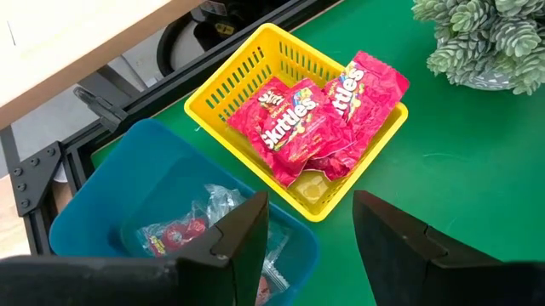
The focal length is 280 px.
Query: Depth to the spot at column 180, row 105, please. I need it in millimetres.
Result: Depth: 313 millimetres.
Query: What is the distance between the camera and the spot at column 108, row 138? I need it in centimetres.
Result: 30.8 centimetres, roughly.
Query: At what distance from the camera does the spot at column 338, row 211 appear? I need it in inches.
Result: Close to 9.9 inches.
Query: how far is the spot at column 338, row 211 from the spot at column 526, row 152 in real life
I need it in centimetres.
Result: Best guess: 17.1 centimetres.
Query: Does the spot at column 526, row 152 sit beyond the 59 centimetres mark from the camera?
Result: No
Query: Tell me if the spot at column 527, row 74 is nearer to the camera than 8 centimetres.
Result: No
